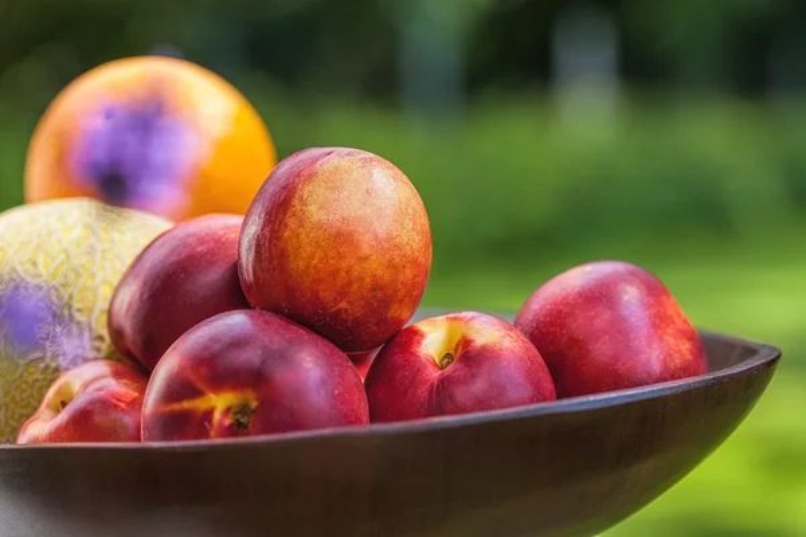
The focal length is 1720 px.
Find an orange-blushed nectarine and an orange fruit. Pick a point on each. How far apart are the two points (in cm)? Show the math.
Orange-blushed nectarine: pixel (337, 245), depth ≈ 50.0 cm
Orange fruit: pixel (151, 140), depth ≈ 71.3 cm
Gap in the image plane ≈ 9.7 cm
Depth gap = 71.3 - 50.0 = 21.3 cm
Distance = sqrt(gap in the image plane^2 + depth gap^2) = sqrt(9.7^2 + 21.3^2) = 23.4 cm
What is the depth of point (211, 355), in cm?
45.4
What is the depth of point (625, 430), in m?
0.45
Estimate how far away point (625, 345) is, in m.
0.54
